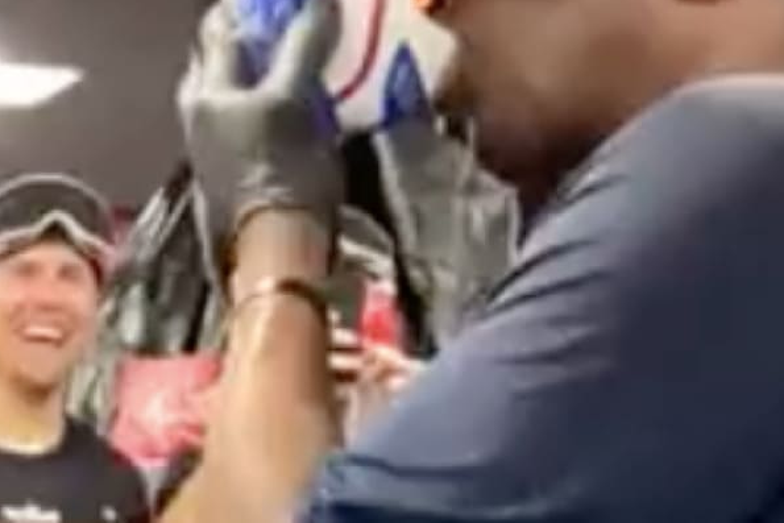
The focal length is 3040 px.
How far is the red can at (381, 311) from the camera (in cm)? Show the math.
Edges: (382, 280), (382, 345)
Real size: about 4.6 cm
Apparent size = 345 - 280 = 65 px
Distance from the camera = focal length * real size / apparent size = 3040 * 4.6 / 65 = 215.1 cm
